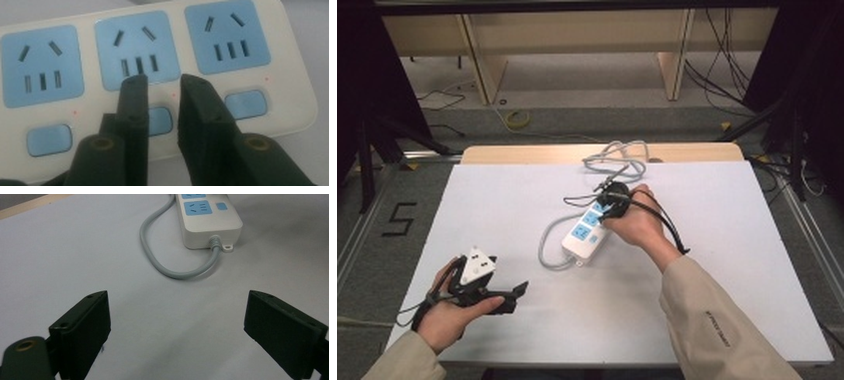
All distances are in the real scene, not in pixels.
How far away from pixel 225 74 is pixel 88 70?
0.195 ft

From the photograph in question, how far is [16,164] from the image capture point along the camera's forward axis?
109mm

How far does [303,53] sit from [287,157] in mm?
116

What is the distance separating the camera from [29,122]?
112mm

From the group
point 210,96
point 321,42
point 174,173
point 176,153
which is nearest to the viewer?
point 210,96

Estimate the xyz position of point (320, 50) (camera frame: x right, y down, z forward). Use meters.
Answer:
(0.088, -0.024, 0.170)

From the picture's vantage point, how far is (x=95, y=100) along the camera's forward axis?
0.12 meters

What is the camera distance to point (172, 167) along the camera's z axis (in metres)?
0.14

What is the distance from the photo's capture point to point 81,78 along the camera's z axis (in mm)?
118

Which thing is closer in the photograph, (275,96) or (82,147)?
(82,147)

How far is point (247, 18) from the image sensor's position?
136mm

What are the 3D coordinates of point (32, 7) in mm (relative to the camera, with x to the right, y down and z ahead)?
(-74, -48, 152)

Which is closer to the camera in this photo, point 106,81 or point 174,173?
point 106,81

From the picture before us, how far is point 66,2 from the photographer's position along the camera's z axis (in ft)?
0.51

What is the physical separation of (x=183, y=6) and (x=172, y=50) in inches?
0.92

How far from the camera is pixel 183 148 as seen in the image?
92 millimetres

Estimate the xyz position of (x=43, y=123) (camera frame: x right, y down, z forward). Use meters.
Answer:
(-0.049, 0.012, 0.113)

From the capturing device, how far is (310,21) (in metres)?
0.17

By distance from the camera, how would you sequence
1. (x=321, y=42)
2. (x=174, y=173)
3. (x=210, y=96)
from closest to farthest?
(x=210, y=96) → (x=174, y=173) → (x=321, y=42)

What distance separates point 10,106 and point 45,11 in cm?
6.5

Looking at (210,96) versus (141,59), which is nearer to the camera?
(210,96)

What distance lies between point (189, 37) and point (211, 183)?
2.74 inches
